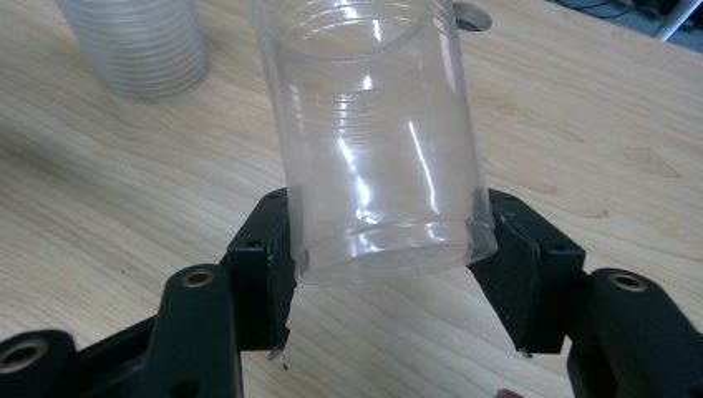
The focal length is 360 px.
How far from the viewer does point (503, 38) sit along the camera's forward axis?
32.3 cm

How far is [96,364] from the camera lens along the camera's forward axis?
6.1 cm

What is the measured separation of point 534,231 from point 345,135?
0.045 meters

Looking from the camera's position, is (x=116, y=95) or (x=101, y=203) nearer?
(x=101, y=203)

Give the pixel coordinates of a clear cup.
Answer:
[377, 141]

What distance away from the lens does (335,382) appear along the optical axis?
0.511ft

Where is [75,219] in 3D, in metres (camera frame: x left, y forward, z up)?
(0.141, 0.183, -0.011)

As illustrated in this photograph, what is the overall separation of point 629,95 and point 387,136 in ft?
1.065

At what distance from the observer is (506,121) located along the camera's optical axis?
262mm

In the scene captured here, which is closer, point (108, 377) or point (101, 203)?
point (108, 377)

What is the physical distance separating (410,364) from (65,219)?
0.609 ft

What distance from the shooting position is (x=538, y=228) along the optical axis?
7.7 cm

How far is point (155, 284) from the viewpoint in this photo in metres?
0.170

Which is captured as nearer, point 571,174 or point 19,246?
point 19,246

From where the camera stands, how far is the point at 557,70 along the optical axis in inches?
12.03

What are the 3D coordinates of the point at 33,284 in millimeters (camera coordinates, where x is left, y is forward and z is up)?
(145, 164, -39)

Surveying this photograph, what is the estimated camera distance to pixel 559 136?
25.9cm
